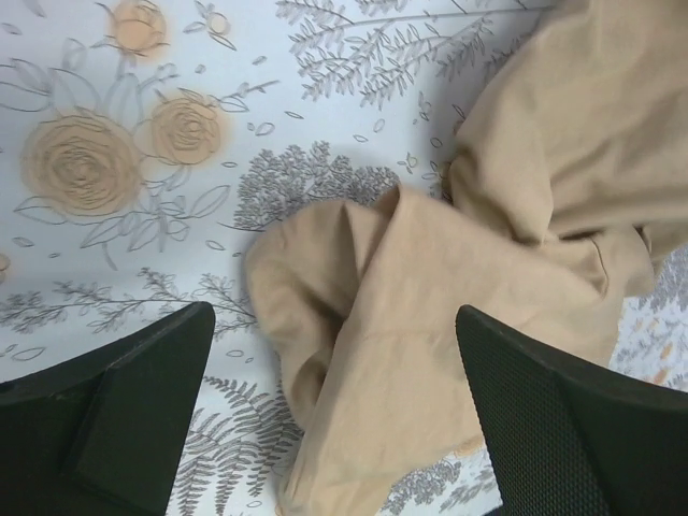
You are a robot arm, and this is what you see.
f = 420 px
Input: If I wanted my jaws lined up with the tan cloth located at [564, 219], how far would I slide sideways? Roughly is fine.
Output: Right: 15 centimeters.
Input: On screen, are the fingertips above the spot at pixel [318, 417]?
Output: Yes.
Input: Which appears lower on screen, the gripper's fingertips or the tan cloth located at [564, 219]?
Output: The gripper's fingertips.
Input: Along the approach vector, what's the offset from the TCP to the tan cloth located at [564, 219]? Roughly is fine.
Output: 12 centimeters.
